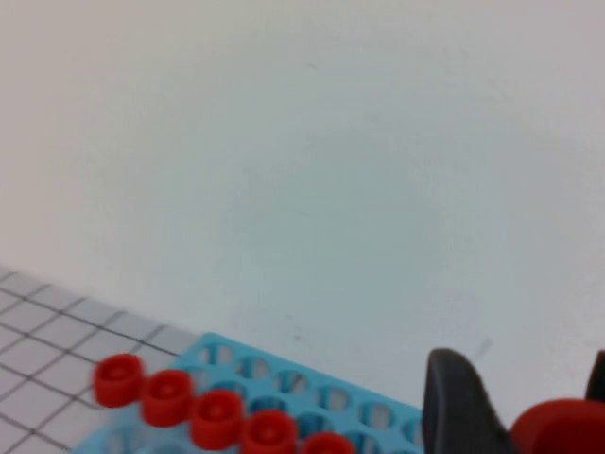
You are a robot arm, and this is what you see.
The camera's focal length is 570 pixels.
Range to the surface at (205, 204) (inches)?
approximately 16.4 inches

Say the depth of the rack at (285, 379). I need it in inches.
approximately 16.0 inches

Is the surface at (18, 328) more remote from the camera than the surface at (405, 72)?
yep

